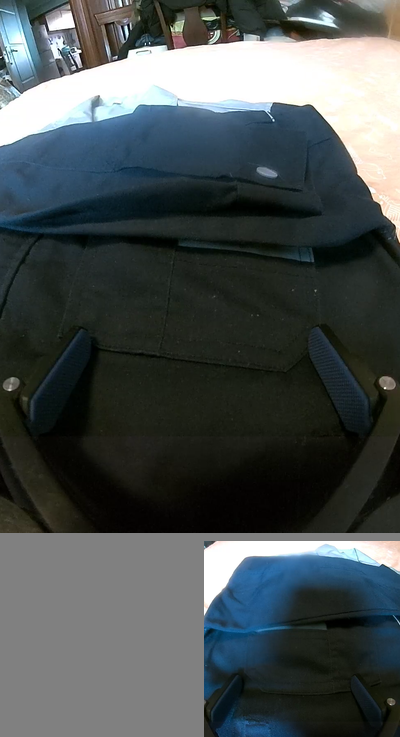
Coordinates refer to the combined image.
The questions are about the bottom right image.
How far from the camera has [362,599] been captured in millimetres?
118

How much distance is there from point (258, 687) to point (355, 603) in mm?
117

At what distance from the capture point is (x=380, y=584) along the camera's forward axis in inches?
5.96

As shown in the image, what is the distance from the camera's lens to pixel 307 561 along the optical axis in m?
0.17

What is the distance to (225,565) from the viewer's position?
0.887ft

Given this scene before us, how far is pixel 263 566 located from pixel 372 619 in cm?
16.8

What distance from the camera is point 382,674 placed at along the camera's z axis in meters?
0.10

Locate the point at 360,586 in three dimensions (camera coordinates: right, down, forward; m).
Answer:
(0.070, -0.062, 0.131)

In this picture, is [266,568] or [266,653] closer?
[266,653]

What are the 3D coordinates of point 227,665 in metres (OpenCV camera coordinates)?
(-0.067, 0.024, 0.100)

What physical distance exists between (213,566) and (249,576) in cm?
27.2

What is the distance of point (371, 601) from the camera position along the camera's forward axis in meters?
0.12

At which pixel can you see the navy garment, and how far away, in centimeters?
(308, 600), 12.2 centimeters

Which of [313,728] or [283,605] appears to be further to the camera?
[283,605]

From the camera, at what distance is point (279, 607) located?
0.396 ft

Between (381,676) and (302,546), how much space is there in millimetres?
402

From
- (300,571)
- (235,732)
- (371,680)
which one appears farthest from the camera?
(300,571)

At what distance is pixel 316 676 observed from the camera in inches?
3.93
